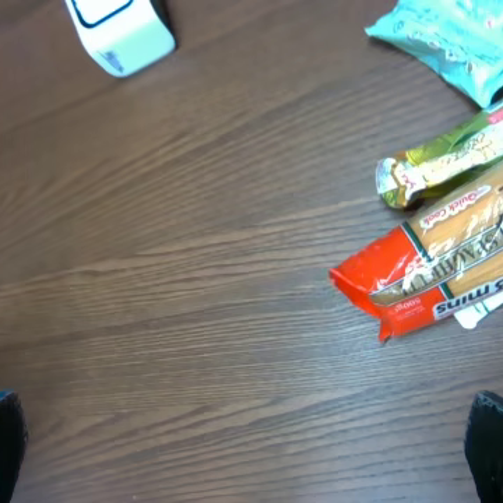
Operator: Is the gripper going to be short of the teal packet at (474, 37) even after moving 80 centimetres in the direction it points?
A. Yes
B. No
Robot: B
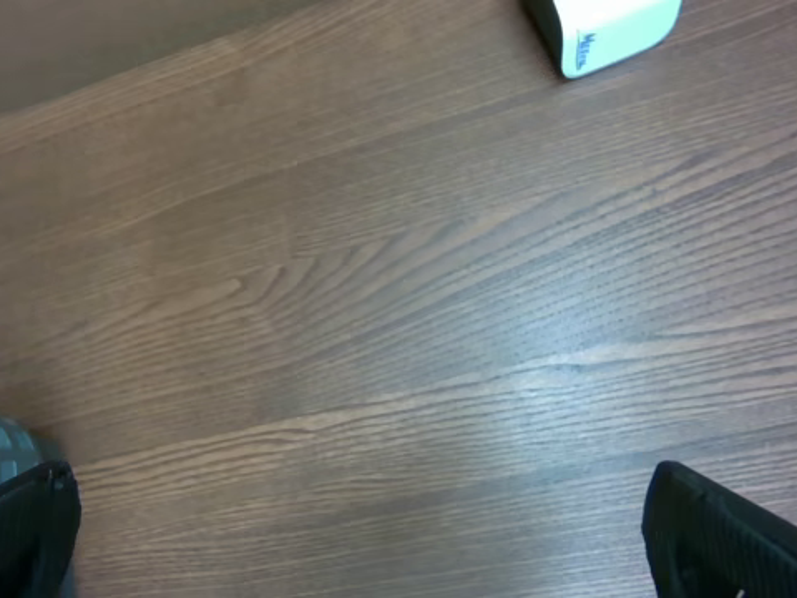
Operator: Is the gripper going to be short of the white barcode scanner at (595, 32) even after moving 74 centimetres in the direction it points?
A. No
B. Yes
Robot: A
